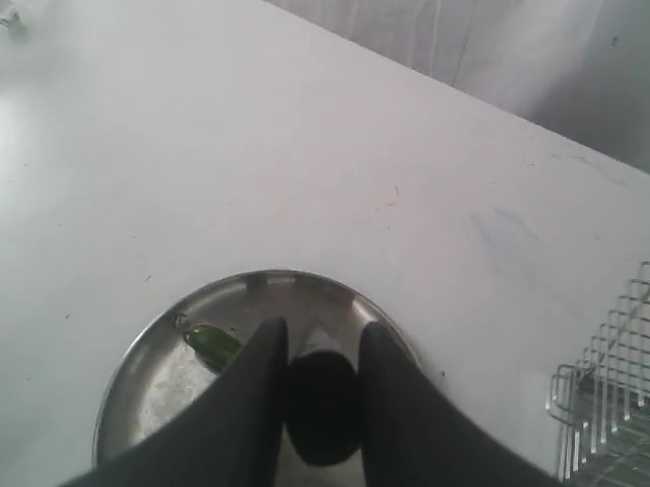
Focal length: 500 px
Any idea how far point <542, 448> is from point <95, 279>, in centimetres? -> 42.3 cm.
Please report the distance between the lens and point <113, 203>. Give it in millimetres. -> 560 mm.
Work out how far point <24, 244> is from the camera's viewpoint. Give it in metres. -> 0.531 m.
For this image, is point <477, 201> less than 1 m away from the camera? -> Yes.
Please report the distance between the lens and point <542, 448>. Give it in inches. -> 14.9 in.
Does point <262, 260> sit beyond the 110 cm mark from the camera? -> No.
